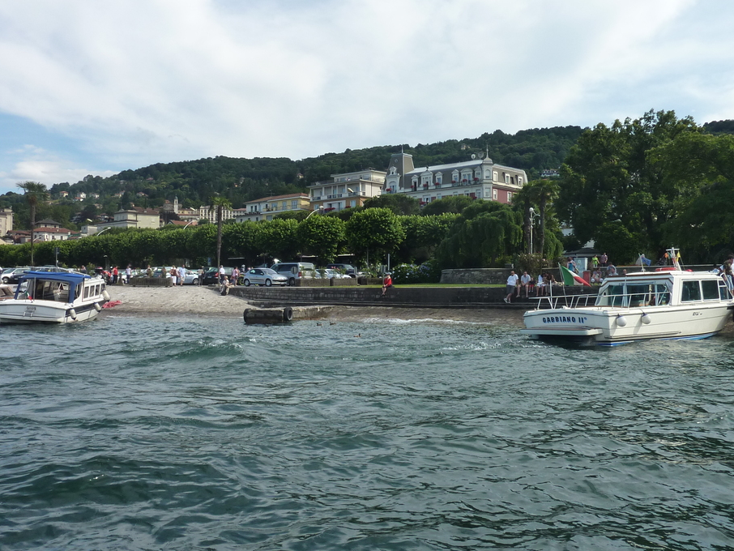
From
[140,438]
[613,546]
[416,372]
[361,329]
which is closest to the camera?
[613,546]

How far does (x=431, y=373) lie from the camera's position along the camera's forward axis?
14.7 m

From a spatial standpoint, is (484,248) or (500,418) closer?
(500,418)

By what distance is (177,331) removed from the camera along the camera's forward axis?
26783mm

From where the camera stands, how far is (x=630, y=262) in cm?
4436

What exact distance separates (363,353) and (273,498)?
38.5 feet

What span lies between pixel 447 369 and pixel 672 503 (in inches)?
347

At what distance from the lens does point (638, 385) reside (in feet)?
42.9

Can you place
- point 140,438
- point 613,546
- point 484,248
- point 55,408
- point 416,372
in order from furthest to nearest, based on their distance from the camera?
point 484,248, point 416,372, point 55,408, point 140,438, point 613,546

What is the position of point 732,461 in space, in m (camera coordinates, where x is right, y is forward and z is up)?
(4.52, 7.87, -2.30)

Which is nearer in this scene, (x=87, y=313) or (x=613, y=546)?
(x=613, y=546)

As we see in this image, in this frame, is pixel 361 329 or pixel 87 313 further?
pixel 87 313

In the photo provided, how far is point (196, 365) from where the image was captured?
53.4 feet

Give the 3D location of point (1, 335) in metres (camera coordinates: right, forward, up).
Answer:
(-13.82, 24.52, -2.26)

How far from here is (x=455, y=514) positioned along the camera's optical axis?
20.6ft

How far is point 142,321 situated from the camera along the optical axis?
108 feet

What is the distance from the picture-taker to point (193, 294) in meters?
43.1

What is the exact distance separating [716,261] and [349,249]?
36.6m

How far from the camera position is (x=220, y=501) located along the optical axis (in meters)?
6.66

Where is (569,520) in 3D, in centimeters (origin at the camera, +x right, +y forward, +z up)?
(195, 612, -235)

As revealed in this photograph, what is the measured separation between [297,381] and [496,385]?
4.21m

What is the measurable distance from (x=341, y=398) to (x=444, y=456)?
4059 millimetres

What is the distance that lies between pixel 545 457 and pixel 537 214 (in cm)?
4370
